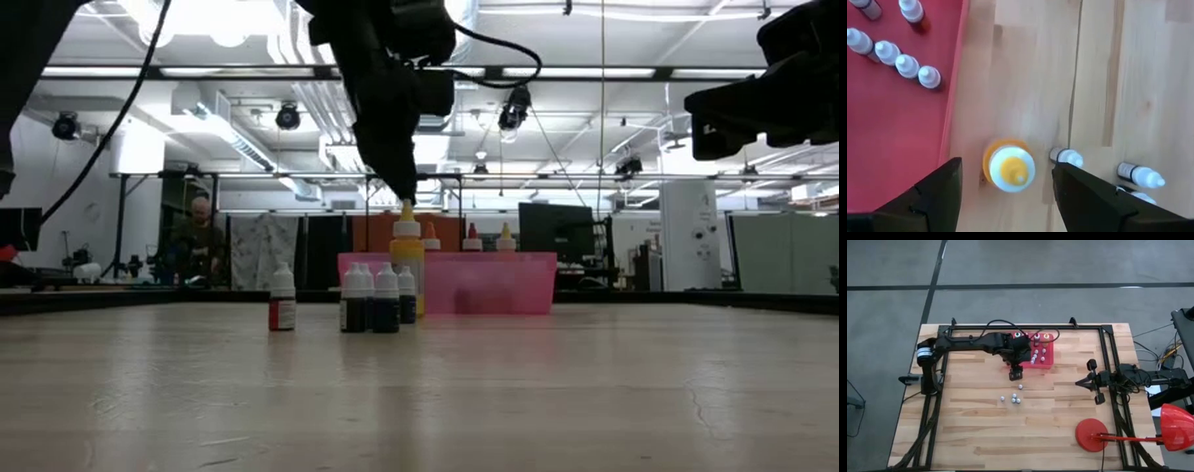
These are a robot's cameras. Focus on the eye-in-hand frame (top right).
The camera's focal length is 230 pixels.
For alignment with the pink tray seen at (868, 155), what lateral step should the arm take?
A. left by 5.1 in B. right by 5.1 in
A. left by 5.1 in
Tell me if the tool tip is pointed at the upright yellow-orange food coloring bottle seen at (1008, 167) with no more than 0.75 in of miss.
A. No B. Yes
B. Yes
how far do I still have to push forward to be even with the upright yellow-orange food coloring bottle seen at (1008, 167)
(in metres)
0.016 m
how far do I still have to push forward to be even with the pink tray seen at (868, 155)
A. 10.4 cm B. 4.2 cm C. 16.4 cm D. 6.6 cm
A. 10.4 cm
